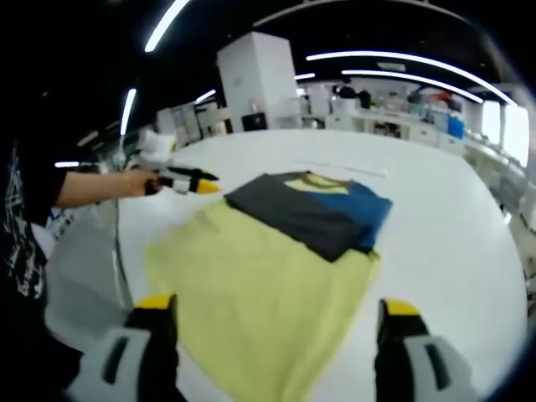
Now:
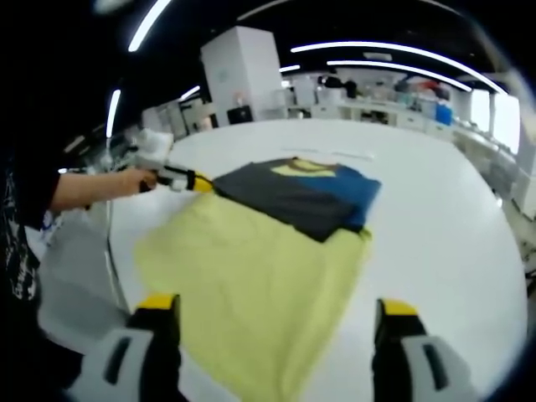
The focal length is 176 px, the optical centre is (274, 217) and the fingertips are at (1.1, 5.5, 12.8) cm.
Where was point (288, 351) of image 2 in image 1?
[291, 366]
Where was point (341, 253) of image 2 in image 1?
[350, 274]
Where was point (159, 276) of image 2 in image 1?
[166, 282]
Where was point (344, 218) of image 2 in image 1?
[355, 238]
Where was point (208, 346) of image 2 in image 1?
[212, 354]
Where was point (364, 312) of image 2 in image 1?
[367, 333]
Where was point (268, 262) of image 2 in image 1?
[278, 279]
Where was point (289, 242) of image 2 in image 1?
[299, 260]
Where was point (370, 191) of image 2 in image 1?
[382, 211]
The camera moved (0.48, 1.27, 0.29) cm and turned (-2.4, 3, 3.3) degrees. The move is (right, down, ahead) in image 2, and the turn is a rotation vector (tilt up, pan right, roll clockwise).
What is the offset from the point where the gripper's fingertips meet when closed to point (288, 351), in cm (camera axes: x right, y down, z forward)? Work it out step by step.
Match in image 1: (291, 366)
Lens distortion: too large to triangulate
Estimated depth: about 12.3 cm
Right of the camera: about 1.2 cm
Down from the camera: about 12.0 cm
Offset = (right, down, depth) - fingertips = (1.2, 12.0, 12.3) - (1.1, 5.5, 12.8) = (0.1, 6.5, -0.5) cm
Between the fingers? no
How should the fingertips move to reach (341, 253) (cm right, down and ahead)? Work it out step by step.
Match in image 1: (350, 274)
Lens distortion: small
With the camera's turn undone = (350, 274) rotated by (2.4, -3, -3.3) degrees = (341, 261)
Shift in y = 261 - 253 = 8 px, too small to triangulate
Estimated depth: about 19.9 cm
Right of the camera: about 8.1 cm
Down from the camera: about 4.4 cm
Offset = (right, down, depth) - fingertips = (8.1, 4.4, 19.9) - (1.1, 5.5, 12.8) = (7.0, -1.1, 7.1) cm
Between the fingers? no
